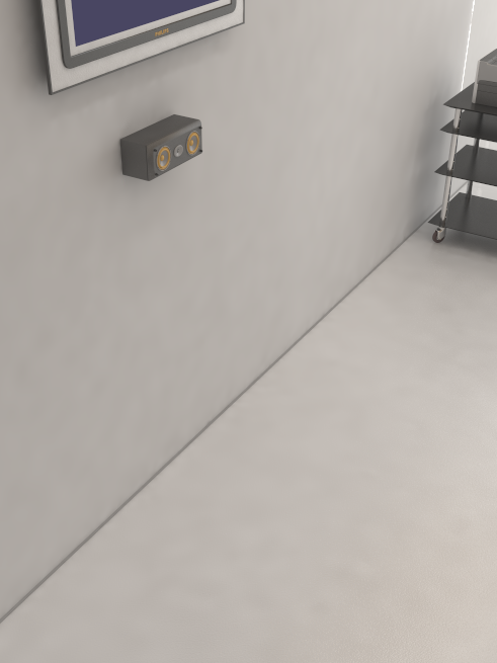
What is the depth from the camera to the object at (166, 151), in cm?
295.3
